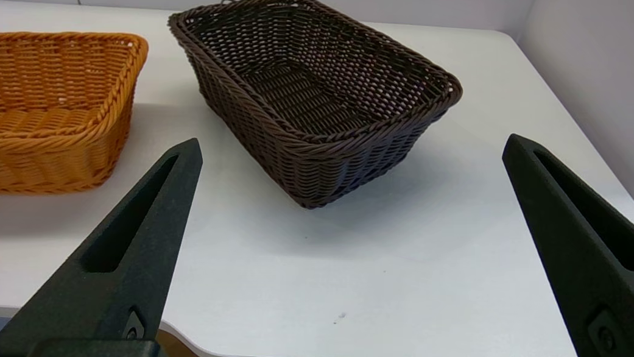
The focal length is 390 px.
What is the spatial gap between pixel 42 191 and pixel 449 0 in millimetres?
648

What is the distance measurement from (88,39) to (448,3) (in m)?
0.554

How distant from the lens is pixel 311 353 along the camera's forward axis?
0.851 feet

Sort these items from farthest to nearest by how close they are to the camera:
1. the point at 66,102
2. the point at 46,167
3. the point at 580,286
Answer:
the point at 66,102 > the point at 46,167 > the point at 580,286

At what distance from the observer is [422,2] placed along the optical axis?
2.180ft

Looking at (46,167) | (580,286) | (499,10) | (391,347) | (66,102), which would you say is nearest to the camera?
(580,286)

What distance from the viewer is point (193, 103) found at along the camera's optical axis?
0.477 meters

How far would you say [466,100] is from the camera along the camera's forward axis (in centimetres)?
50.8

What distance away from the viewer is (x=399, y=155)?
375 mm

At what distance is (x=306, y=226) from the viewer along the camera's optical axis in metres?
0.340

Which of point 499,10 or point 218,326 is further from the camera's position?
point 499,10

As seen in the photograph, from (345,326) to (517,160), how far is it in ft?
0.649

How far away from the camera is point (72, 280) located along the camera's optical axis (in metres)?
0.074

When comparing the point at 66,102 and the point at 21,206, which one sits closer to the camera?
the point at 21,206

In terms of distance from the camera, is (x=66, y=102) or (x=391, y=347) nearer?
(x=391, y=347)

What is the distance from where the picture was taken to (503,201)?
1.224ft

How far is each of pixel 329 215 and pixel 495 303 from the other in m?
0.147

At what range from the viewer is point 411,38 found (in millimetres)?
650

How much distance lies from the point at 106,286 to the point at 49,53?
0.456 m

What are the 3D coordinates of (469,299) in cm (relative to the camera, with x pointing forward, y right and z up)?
(29.3, 11.3, -8.9)

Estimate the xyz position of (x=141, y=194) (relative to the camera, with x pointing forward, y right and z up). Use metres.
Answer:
(0.096, -0.043, -0.004)

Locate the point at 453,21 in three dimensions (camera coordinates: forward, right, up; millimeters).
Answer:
(684, 241, 277)

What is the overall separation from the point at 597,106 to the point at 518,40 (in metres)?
0.256
